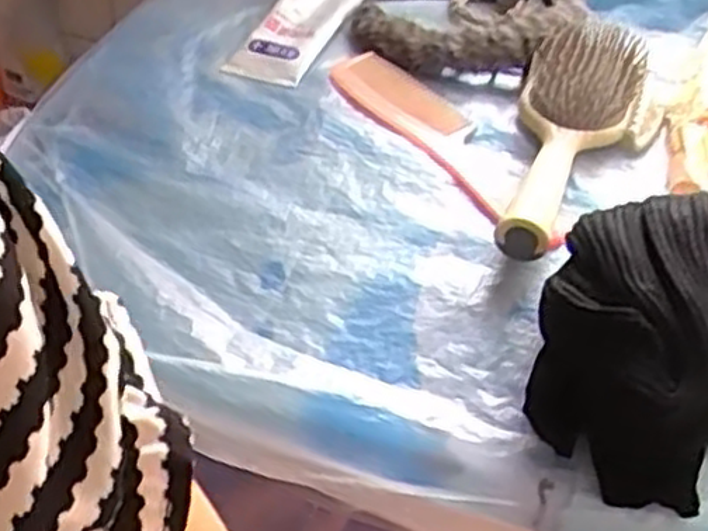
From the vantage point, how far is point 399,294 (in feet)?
1.71

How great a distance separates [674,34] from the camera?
28.05 inches

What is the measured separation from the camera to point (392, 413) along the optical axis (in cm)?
46.5

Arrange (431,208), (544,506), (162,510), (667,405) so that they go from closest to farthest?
(162,510), (667,405), (544,506), (431,208)

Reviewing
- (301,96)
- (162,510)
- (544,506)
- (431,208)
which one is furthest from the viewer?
(301,96)

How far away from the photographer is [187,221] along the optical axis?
56.2 centimetres

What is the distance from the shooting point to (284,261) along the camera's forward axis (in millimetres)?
538

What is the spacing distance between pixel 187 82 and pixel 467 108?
0.20m

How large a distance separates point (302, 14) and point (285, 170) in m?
0.17

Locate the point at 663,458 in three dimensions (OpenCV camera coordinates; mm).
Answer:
(137, 86, 426)

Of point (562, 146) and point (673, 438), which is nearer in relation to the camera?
point (673, 438)

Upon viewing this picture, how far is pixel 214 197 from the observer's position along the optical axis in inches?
22.45

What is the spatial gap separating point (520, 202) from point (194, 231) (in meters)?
0.19

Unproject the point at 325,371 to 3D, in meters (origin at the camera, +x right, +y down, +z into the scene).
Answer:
(-0.015, 0.055, 0.491)

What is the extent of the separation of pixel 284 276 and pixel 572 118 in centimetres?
20.5

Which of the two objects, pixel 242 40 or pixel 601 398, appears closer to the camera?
pixel 601 398

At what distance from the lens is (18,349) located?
0.20 m

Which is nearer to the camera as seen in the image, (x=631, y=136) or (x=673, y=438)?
(x=673, y=438)

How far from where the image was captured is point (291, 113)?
24.39 inches

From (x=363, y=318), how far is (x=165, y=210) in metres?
0.15

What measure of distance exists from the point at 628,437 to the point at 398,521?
11.9 centimetres

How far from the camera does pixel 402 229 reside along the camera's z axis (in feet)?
1.81

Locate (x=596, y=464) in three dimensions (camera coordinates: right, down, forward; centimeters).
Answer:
(11.3, 9.3, 44.5)
